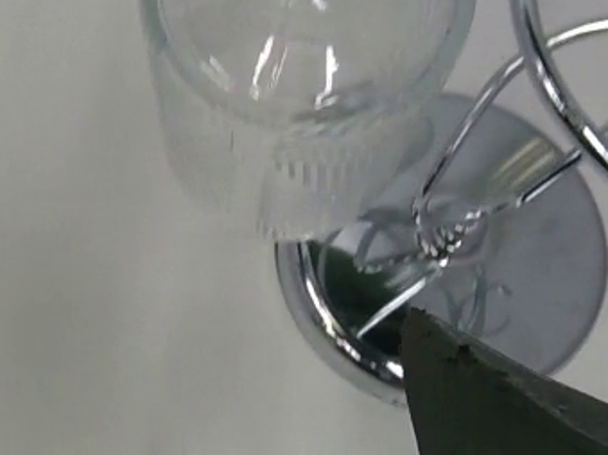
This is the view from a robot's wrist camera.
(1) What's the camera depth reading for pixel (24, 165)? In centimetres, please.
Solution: 31.6
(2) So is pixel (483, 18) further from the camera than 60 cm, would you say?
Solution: no
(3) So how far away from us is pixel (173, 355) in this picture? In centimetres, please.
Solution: 29.9
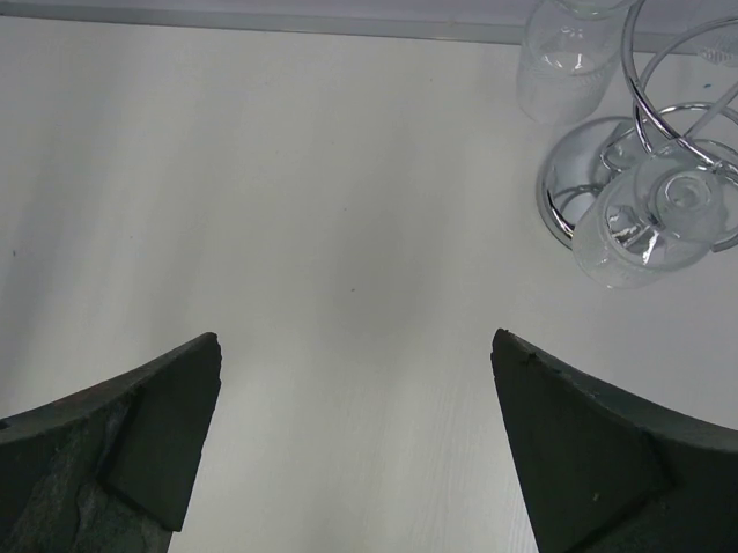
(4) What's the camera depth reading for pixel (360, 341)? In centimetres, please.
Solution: 48.8
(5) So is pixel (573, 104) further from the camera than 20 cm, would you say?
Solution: yes
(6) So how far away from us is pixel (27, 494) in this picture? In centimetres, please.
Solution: 6.2
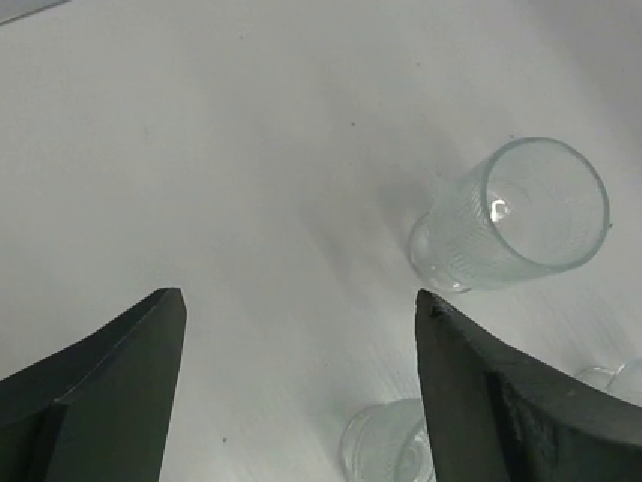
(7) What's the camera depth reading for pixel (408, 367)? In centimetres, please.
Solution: 36.7
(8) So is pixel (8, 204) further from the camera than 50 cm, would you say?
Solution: no
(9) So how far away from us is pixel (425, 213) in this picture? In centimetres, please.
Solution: 39.3
